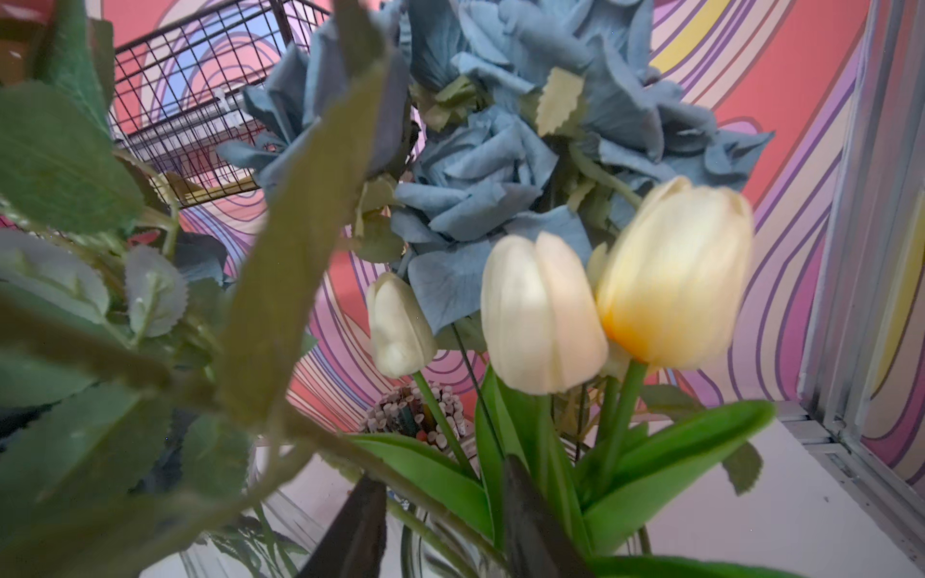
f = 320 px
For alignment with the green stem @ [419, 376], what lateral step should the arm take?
0.014 metres left.
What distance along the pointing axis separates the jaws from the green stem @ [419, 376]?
0.057 metres.
